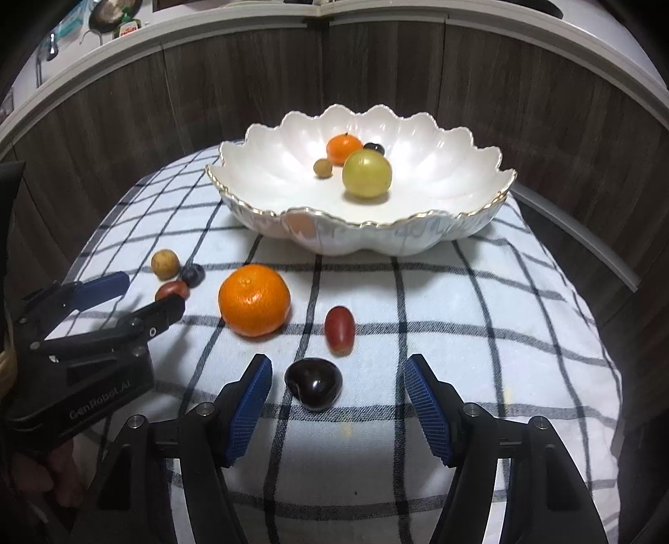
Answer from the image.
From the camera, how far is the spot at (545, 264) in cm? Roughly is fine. Looks like 18 cm.
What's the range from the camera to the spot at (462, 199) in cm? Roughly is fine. It's roughly 22 cm from the lens.
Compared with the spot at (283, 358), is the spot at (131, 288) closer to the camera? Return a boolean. false
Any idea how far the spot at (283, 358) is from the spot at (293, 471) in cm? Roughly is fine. I'd say 7 cm.
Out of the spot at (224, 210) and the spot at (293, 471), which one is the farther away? The more distant is the spot at (224, 210).
